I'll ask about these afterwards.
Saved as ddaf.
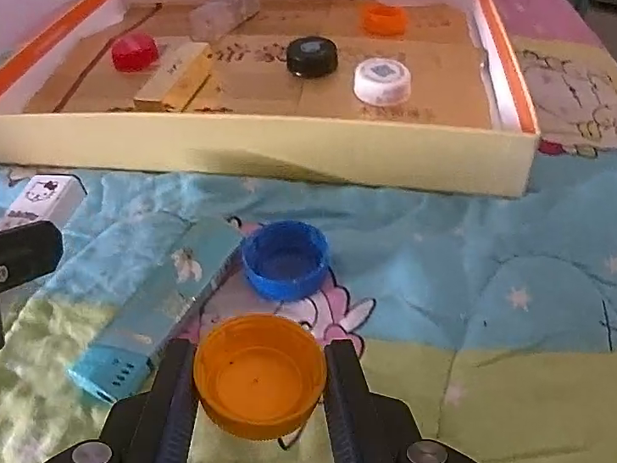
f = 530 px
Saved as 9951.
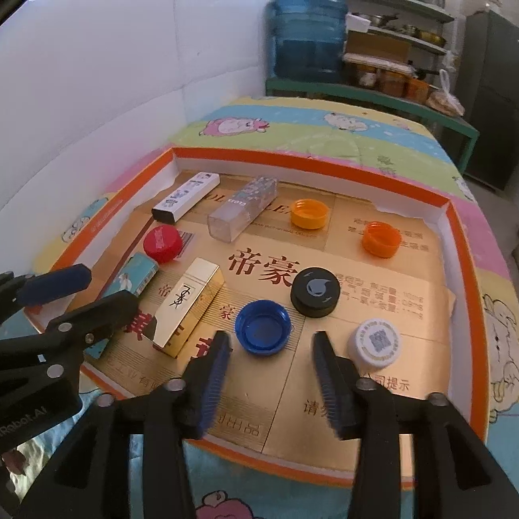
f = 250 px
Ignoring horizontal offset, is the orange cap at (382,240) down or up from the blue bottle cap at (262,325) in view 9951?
up

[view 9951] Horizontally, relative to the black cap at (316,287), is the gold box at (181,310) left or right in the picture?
left

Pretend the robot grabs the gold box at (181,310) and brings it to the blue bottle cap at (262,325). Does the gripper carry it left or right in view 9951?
right

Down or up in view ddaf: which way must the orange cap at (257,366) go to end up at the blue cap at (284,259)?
up

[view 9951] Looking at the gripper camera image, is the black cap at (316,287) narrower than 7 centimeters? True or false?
true

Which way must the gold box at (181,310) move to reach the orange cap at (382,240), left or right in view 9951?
right

